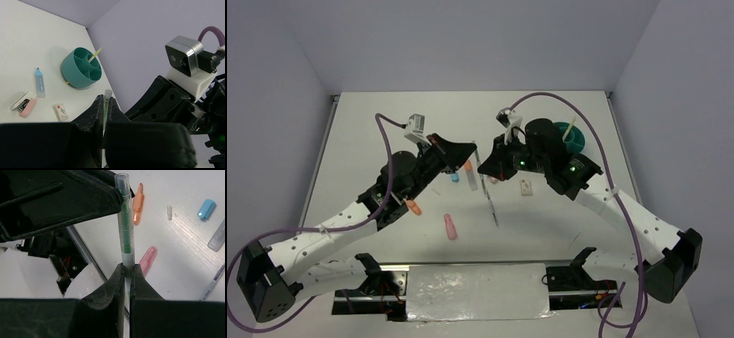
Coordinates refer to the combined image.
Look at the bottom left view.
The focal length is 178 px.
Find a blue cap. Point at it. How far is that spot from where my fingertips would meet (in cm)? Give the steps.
Where the fingertips would meet: at (129, 267), depth ≈ 14.9 cm
Blue cap: at (207, 209), depth ≈ 37.3 cm
Forward = object depth - fingertip depth = 37.3 - 14.9 = 22.4 cm
Right of the fingertips ≈ 15.5 cm
Down from the fingertips ≈ -9.5 cm
Total distance = √(forward² + right² + down²) = √(22.4² + 15.5² + (-9.5)²) = 28.8 cm
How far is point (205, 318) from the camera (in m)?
0.032
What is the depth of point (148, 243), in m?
0.439
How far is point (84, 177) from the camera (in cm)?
9.7
